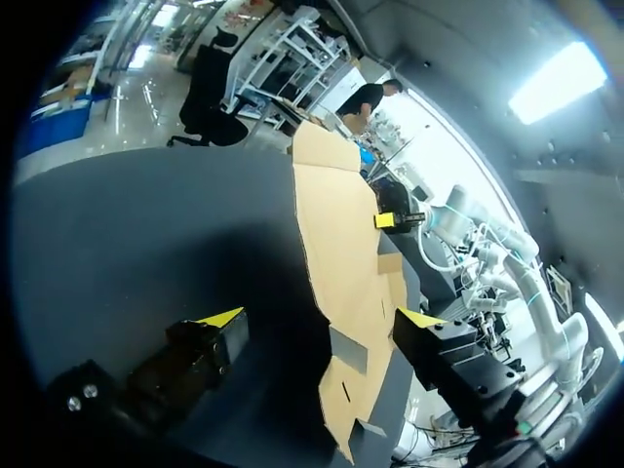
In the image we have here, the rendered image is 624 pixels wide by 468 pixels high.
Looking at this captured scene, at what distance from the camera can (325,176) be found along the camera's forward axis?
8.65 inches

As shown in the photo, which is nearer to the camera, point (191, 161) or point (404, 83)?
point (191, 161)

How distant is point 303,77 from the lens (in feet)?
8.699

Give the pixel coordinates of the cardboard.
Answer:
[341, 245]

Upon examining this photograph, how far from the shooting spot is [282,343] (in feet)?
0.784

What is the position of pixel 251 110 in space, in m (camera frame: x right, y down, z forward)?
(-1.041, -1.945, 2.476)

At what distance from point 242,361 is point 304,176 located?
20.9 cm

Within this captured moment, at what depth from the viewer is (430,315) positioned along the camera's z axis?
4.113 ft

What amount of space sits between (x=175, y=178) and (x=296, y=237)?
0.261m

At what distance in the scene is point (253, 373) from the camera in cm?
18.8

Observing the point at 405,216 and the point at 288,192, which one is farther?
the point at 288,192

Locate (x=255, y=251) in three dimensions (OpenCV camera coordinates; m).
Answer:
(-0.103, 0.016, 0.313)

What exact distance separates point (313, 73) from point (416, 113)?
2672 millimetres

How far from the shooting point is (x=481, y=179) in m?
3.535

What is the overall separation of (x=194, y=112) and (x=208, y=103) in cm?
14.4

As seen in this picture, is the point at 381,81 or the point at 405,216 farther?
the point at 381,81

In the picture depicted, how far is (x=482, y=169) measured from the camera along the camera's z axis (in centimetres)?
338.8

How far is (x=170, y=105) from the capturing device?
1622 mm
